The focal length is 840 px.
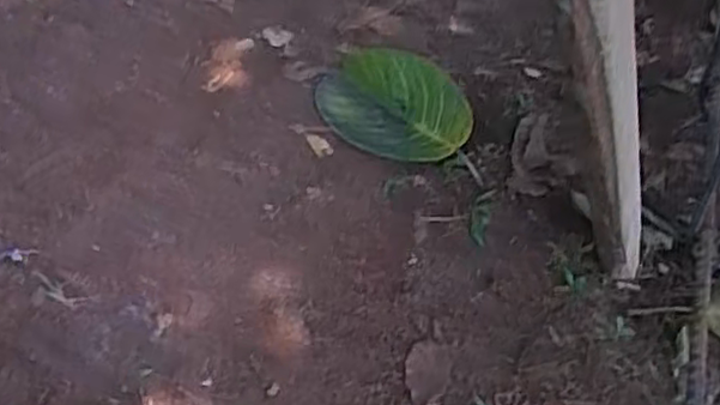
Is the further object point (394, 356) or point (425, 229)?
point (425, 229)

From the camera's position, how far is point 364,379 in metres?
0.619

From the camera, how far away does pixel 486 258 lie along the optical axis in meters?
0.699

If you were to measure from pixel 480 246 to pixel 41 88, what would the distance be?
0.529 meters

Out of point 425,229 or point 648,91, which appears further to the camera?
point 648,91

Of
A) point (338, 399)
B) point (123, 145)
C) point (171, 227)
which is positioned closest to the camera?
point (338, 399)

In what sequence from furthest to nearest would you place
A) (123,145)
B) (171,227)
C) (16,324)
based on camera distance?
(123,145)
(171,227)
(16,324)

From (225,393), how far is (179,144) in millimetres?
306

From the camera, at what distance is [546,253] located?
0.694m

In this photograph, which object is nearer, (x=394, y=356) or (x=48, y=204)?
(x=394, y=356)

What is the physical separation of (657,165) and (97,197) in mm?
518

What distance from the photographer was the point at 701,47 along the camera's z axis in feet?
2.787

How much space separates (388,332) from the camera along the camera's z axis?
2.129 ft

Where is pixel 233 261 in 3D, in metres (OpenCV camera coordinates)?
(-0.108, 0.051, 0.715)

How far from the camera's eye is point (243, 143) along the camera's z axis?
821 mm

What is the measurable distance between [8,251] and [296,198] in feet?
0.838

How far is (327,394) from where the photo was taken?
60.9 centimetres

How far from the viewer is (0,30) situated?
3.516ft

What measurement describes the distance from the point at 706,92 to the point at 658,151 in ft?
0.242

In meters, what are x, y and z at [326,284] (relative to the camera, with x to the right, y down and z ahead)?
(-0.027, 0.067, 0.685)

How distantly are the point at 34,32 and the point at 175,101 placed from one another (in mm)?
269

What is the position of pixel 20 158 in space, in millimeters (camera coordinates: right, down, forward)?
(-335, -43, 834)

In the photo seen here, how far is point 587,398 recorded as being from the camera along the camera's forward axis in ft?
1.950
